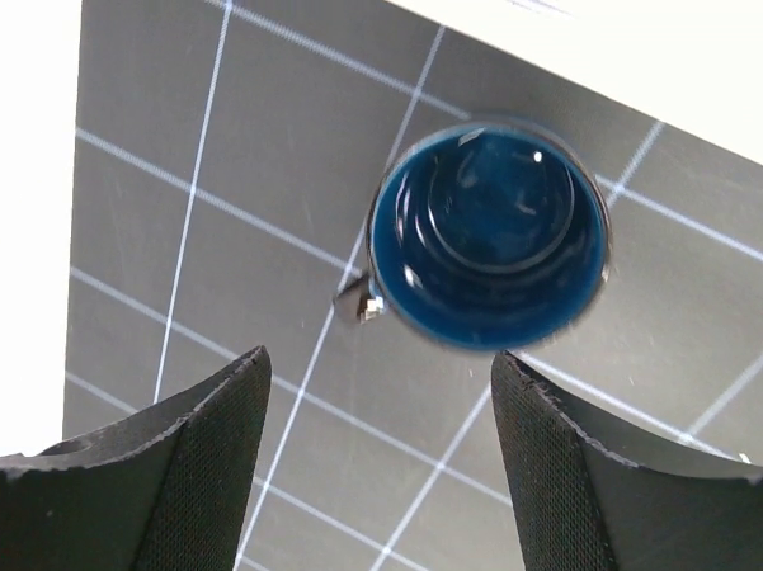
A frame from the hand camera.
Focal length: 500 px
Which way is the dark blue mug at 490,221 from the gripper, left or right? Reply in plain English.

From the hand's current position, the dark blue mug at 490,221 is to the right.

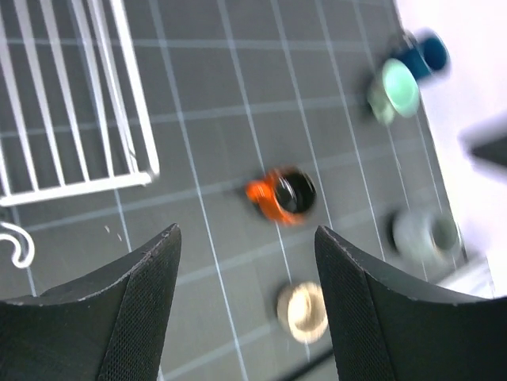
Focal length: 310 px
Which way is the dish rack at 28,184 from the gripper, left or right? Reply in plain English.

From the hand's current position, the dish rack at 28,184 is to the left.

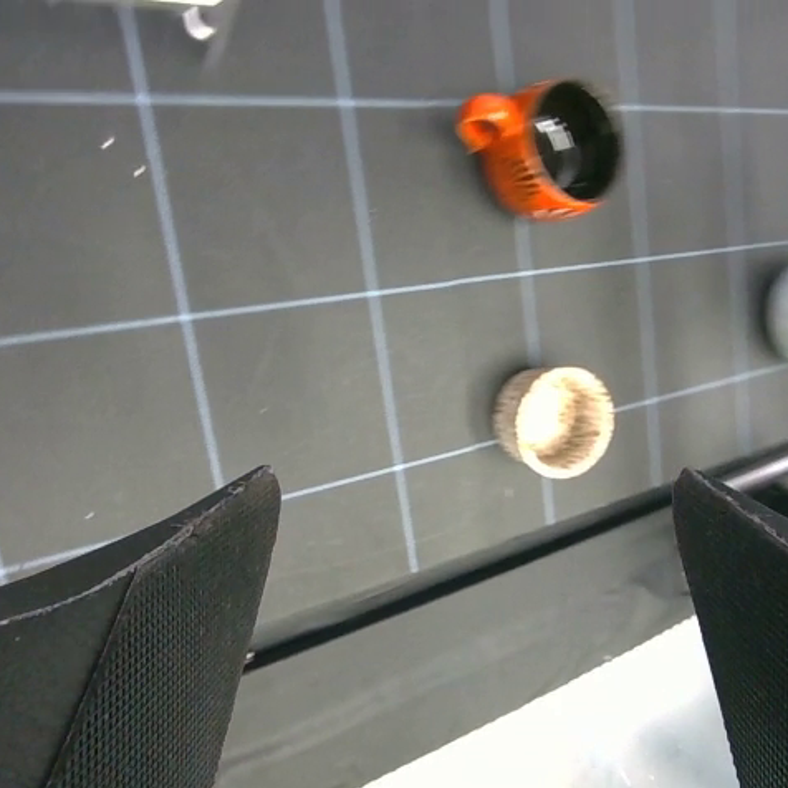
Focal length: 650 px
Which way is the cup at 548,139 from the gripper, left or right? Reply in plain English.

From the hand's current position, the cup at 548,139 is to the right.

